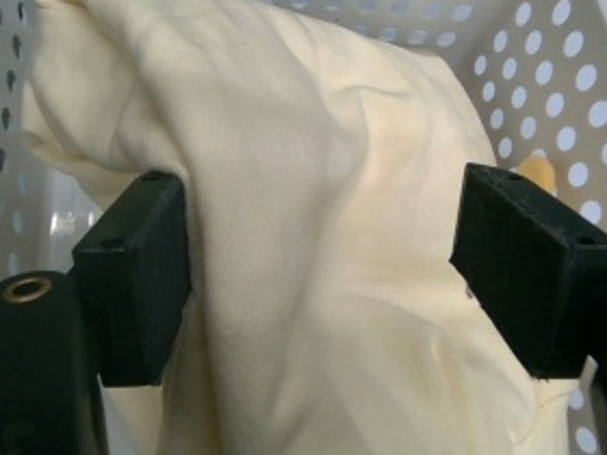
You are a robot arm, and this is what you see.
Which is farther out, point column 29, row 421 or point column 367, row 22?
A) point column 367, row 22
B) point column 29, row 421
A)
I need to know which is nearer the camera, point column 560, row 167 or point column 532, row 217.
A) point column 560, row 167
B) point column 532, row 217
B)
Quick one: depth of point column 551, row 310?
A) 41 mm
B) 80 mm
B)
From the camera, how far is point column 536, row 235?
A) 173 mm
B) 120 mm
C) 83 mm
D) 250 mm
C)
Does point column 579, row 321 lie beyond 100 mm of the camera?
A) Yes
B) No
B)
